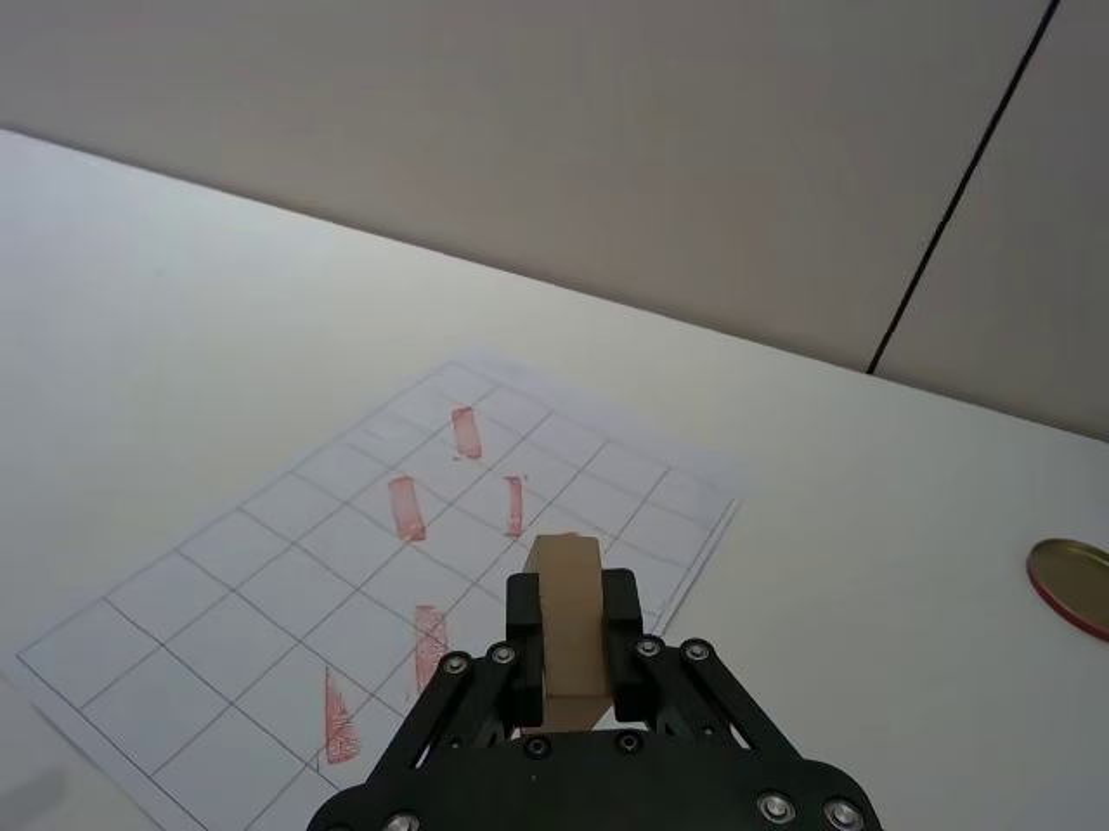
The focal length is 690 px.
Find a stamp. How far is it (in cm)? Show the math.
Location: (567, 591)
Endpoints: (542, 633), (602, 629)
Size in pixels = sqrt((602 - 542)^2 + (633 - 629)^2) = 60 px
Physical size: about 1.4 cm
Depth = focal length * physical size / size in pixels = 690 * 1.4 / 60 = 16.1 cm
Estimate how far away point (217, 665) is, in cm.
26.3
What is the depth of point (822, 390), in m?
0.466
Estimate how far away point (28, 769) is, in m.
0.227
